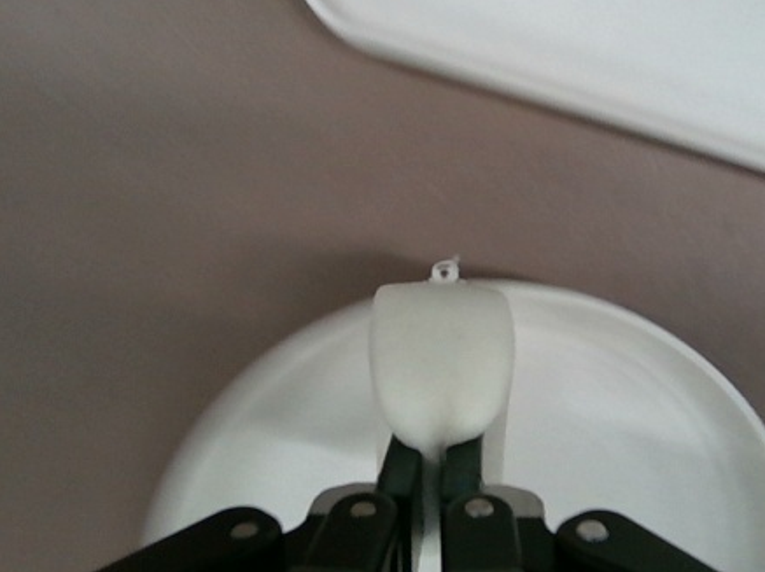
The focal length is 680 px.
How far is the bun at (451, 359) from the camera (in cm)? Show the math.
True span ~ 3.0 cm
Edge pixels: (371, 359), (512, 359)
Apparent span = 512 - 371 = 141 px
Depth = focal length * true span / apparent span = 680 * 3.0 / 141 = 14.5 cm
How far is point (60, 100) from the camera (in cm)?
20.2
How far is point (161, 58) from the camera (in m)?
0.20
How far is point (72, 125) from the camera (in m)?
0.20
